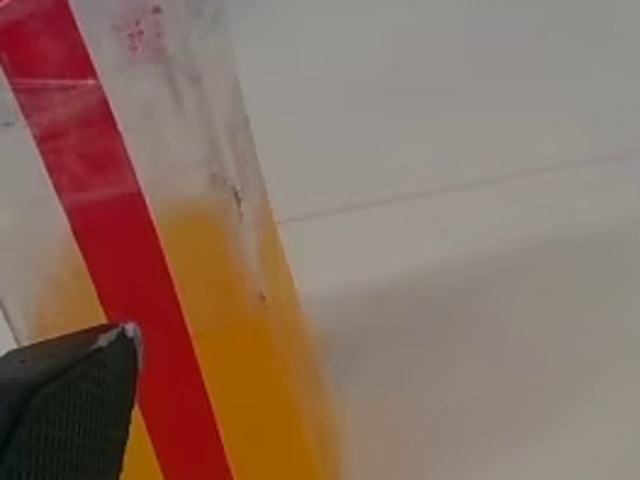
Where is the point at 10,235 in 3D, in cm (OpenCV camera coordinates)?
(-4.7, -0.1, 14.8)

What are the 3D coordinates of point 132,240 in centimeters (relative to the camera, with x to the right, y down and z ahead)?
(-2.9, 0.0, 15.0)

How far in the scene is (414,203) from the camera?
0.30 metres

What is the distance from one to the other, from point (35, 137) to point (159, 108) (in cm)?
1.8

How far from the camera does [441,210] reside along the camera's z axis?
0.946 feet

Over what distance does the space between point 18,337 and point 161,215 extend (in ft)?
0.11

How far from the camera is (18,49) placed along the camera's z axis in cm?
13.4

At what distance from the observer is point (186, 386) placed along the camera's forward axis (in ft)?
0.54

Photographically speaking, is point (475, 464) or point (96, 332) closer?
point (96, 332)

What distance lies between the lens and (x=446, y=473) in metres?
0.20

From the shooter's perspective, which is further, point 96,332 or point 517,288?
point 517,288

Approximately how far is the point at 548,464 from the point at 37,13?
5.15 inches

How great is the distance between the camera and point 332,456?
0.651ft

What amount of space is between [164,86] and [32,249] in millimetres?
34

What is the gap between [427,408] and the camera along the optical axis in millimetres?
216

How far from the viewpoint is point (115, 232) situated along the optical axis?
0.15 metres

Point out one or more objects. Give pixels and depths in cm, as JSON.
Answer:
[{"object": "orange drink", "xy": [193, 425], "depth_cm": 16.8}]
